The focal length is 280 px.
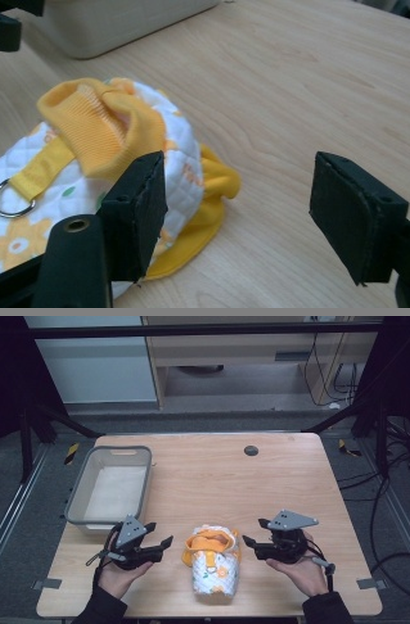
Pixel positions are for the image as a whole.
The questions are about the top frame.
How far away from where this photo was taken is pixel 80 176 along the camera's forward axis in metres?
0.155

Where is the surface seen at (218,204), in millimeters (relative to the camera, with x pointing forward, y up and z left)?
(190, -35, -9)

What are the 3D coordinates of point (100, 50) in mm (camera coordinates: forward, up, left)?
(344, 126, 127)

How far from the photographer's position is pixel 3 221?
0.484 feet

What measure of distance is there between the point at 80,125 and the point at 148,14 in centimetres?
25.2

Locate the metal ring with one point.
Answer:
[9, 197]

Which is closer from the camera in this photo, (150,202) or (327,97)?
(150,202)

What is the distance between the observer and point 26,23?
412 millimetres

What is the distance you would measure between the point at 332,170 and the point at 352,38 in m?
0.352

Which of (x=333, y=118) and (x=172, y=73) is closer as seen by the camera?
(x=333, y=118)

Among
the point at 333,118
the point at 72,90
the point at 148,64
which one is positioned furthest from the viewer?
the point at 148,64

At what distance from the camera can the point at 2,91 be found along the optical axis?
31.1cm

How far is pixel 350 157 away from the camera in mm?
236

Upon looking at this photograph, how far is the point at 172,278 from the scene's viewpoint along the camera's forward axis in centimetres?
18.0

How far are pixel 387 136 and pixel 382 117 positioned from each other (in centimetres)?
2.6

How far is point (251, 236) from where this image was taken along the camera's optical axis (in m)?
0.195

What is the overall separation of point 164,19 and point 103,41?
0.092 m

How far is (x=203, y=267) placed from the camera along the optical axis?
18.3 centimetres
